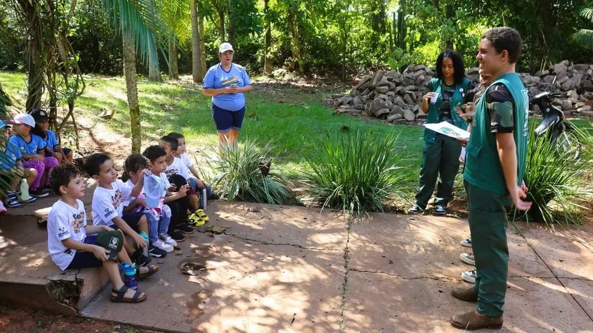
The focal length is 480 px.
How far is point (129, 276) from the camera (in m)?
3.244
